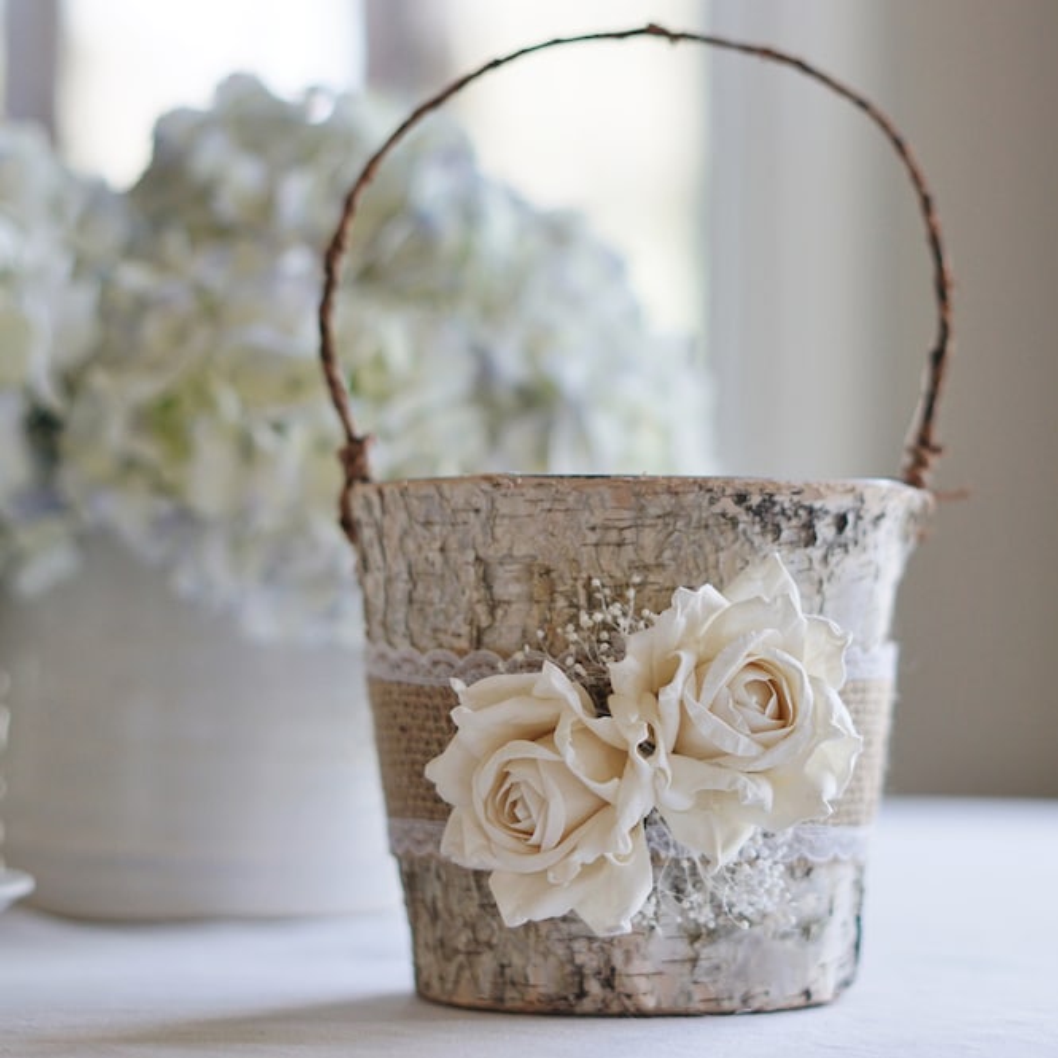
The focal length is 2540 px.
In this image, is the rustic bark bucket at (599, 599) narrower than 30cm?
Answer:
yes
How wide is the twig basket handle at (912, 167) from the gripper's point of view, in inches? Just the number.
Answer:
6.4
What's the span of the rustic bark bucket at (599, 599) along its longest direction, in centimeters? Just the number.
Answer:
24.6
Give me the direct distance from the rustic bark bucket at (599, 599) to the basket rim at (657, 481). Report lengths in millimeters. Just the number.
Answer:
32
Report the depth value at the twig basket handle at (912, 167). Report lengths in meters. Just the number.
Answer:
0.707
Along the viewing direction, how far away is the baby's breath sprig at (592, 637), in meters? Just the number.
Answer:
0.622
